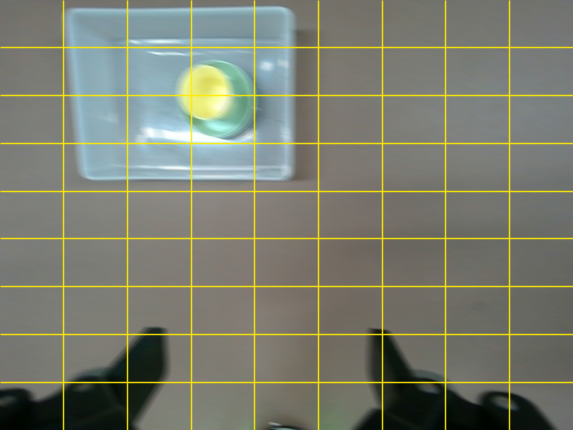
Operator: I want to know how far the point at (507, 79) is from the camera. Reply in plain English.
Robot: I'd say 58.3 cm.
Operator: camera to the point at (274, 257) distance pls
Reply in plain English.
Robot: Roughly 64.6 cm.
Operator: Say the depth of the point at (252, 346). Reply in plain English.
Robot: It's roughly 68.0 cm from the lens.
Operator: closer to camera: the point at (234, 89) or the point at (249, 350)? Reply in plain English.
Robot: The nearer one is the point at (234, 89).
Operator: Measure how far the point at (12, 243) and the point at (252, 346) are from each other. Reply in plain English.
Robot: ~49.6 cm
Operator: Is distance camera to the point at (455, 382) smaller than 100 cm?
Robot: Yes.
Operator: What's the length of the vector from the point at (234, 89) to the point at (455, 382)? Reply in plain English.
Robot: Close to 69.2 cm.
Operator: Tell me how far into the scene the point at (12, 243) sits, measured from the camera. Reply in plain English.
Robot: 64.9 cm.
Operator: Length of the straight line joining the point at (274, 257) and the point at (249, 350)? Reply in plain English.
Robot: That's roughly 19.8 cm.
